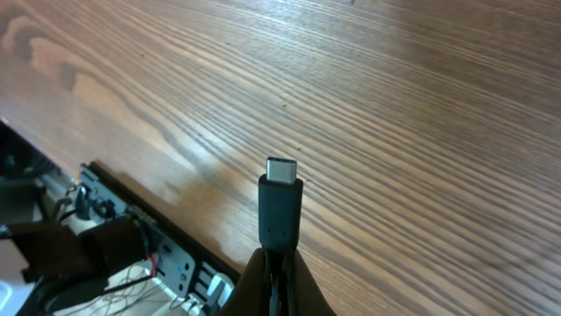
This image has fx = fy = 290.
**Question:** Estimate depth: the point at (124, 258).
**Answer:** ~321 mm

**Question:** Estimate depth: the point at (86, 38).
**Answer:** ~387 mm

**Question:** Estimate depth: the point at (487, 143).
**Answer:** ~201 mm

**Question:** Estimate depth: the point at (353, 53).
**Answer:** ~232 mm

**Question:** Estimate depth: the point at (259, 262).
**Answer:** ~79 mm

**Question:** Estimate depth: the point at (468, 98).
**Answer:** ~201 mm

